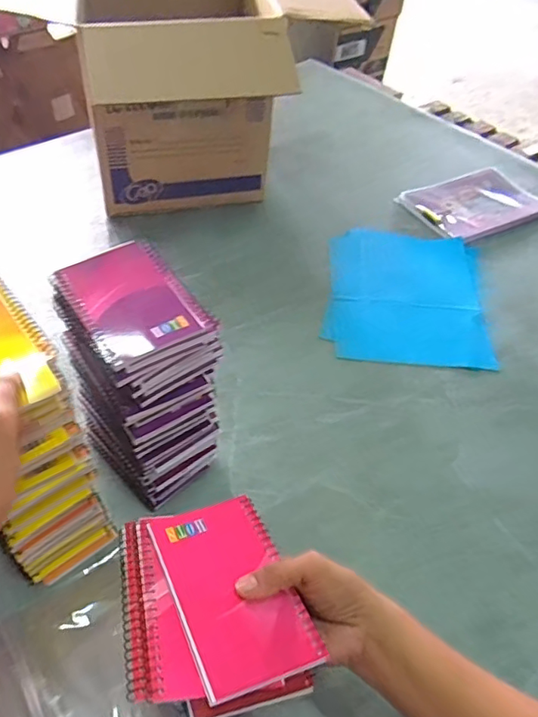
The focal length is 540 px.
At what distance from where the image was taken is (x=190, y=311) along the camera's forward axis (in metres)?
0.443

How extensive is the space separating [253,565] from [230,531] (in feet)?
0.110

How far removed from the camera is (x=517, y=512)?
0.632m

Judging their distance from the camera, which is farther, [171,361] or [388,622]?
[171,361]

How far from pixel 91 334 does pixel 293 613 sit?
25.3 centimetres

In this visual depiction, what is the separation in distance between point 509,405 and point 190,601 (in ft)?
1.703

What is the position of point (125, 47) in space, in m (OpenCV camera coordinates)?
(-0.203, -0.432, 0.754)

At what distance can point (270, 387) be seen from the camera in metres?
0.697

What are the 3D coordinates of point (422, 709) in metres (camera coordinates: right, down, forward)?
(0.097, 0.227, 0.357)

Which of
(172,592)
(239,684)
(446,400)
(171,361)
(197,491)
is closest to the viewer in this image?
(239,684)

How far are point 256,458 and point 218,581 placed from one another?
26.5 centimetres

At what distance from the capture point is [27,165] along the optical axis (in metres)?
1.171

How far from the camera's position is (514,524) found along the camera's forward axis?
62.3 cm

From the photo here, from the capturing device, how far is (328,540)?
588mm

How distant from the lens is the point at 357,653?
36.9 cm

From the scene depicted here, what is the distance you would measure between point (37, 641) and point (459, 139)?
3.913ft

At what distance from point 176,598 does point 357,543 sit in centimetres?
28.4

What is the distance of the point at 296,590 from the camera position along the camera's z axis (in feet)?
1.235

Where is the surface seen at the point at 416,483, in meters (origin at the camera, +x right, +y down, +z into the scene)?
(0.166, 0.145, 0.640)

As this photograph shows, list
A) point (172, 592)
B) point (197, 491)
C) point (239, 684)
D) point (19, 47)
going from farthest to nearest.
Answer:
point (19, 47), point (197, 491), point (172, 592), point (239, 684)

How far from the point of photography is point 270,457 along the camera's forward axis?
0.634 m

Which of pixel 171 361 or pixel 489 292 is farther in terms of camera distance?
pixel 489 292
